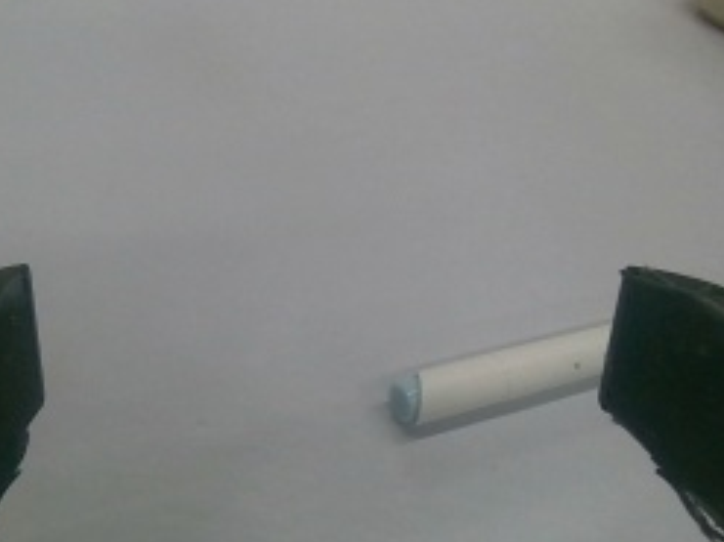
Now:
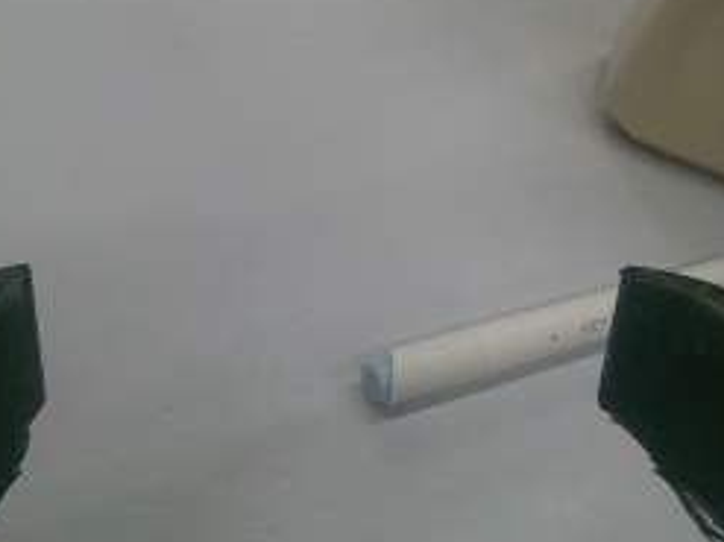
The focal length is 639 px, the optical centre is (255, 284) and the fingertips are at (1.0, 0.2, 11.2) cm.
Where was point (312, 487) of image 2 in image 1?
[339, 504]
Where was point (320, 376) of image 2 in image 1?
[345, 394]
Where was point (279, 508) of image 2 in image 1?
[306, 523]
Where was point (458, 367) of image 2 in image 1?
[485, 390]
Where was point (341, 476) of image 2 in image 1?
[368, 493]
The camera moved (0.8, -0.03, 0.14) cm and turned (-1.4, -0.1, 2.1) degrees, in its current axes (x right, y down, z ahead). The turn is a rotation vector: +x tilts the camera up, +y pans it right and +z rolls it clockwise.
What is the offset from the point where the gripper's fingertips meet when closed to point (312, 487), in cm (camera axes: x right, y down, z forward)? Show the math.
Same point in image 1: (339, 504)
Lens distortion: small
Without the rotation = (339, 504) rotated by (1.4, 0.1, -2.1) degrees = (347, 484)
Shift in x = 347 − 312 = 35 px
Pixels from centre = 347 − 255 = 92 px
Depth = (focal length × move right − pixels from centre × move ahead) ÷ shift = (639 × 0.8 − 92 × 0.14) ÷ 35 = (511.2 − 12.88) ÷ 35 = 498.32 ÷ 35 = 14.2 cm
Right of the camera = (x − centre x) × depth ÷ focal length = (312 − 255) × 14.2 ÷ 639 = 1.3 cm
Down from the camera = (y − centre y) × depth ÷ focal length = (487 − 284) × 14.2 ÷ 639 = 4.5 cm
From the fingertips = (right, down, depth) − fingertips = (1.3, 4.5, 14.2) − (1.0, 0.2, 11.2) = (0.3, 4.3, 3.0) cm
Between the fingers? no
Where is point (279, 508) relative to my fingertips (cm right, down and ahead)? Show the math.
Same point in image 1: (306, 523)
Lens distortion: small
Without the rotation = (306, 523) rotated by (1.4, 0.1, -2.1) degrees = (315, 503)
Shift in x = 315 − 279 = 36 px
Pixels from centre = 315 − 255 = 60 px
Depth = (focal length × move right − pixels from centre × move ahead) ÷ shift = (639 × 0.8 − 60 × 0.14) ÷ 36 = (511.2 − 8.4) ÷ 36 = 502.8 ÷ 36 = 14.0 cm
Right of the camera = (x − centre x) × depth ÷ focal length = (279 − 255) × 14.0 ÷ 639 = 0.5 cm
Down from the camera = (y − centre y) × depth ÷ focal length = (508 − 284) × 14.0 ÷ 639 = 4.9 cm
From the fingertips = (right, down, depth) − fingertips = (0.5, 4.9, 14.0) − (1.0, 0.2, 11.2) = (-0.5, 4.7, 2.8) cm
Between the fingers? no
